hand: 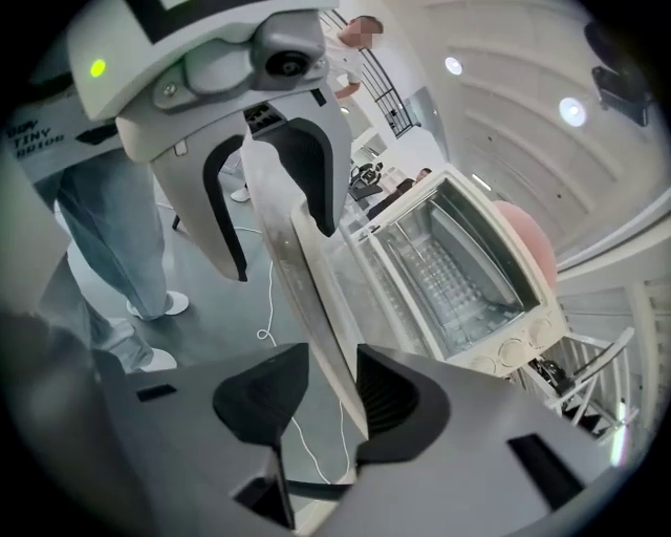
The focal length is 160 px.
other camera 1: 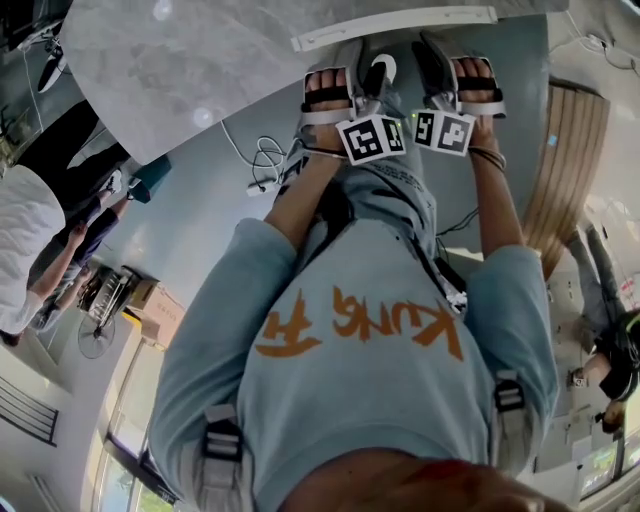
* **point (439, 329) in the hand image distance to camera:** 16.0 in
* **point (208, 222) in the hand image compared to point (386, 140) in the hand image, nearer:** point (208, 222) in the hand image
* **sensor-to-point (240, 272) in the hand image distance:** 3.7 in
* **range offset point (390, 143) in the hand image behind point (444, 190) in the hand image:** 166.3 in
